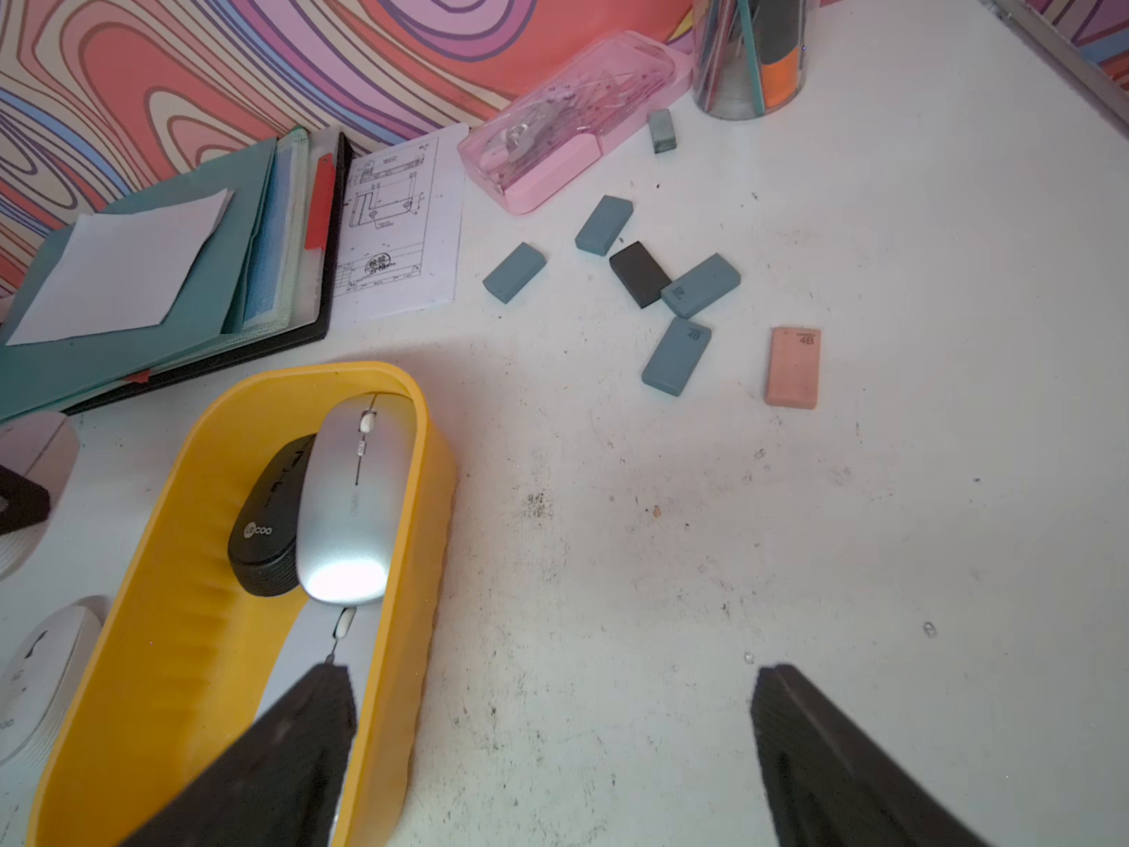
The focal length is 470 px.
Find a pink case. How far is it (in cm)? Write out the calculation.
Location: (563, 125)
Edges: (481, 187), (667, 47)
Size in pixels = sqrt((667 - 481)**2 + (187 - 47)**2) = 233 px
True size ~ 20.5 cm
Distance = focal length * true size / size in pixels = 470 * 20.5 / 233 = 41.4 cm
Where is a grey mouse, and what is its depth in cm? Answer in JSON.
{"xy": [365, 439], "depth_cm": 26.3}
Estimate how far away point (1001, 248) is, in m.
0.288
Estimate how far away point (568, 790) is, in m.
0.224
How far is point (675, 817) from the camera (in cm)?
21.0
